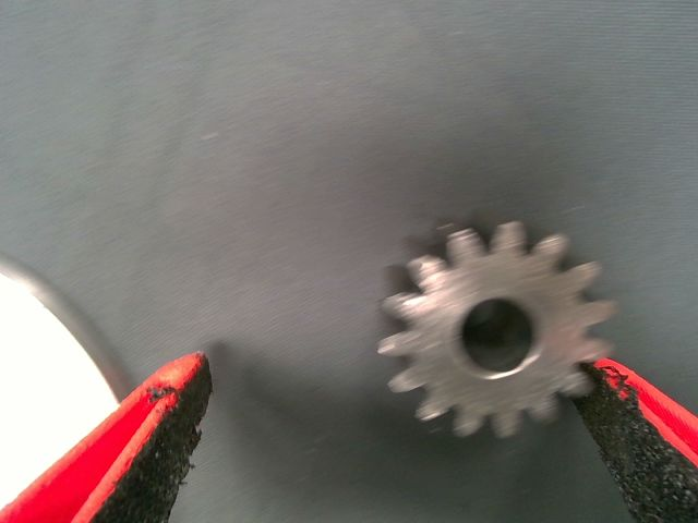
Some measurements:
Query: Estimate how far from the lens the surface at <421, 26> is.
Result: 9.0 centimeters.
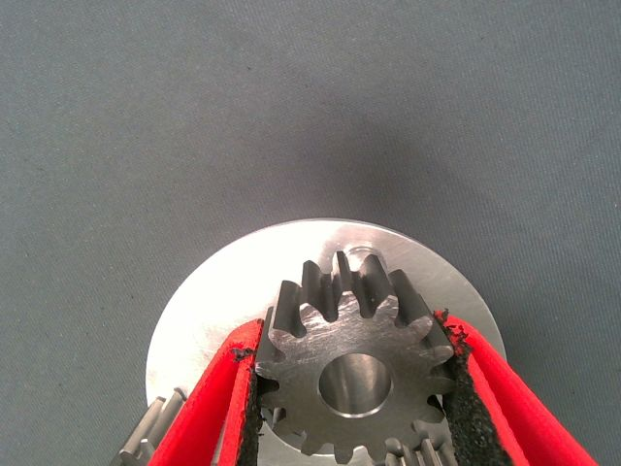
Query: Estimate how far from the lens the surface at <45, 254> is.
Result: 13.6 centimeters.
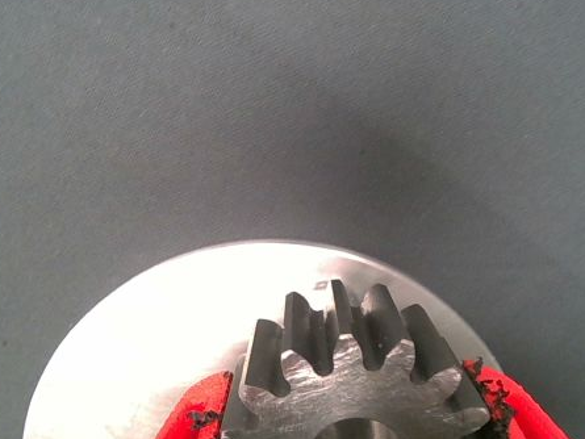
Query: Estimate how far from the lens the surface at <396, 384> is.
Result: 7.1 centimeters.
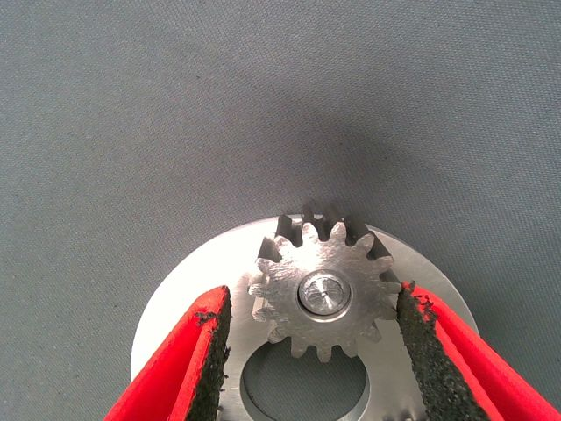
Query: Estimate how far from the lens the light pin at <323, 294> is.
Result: 9.2 centimeters.
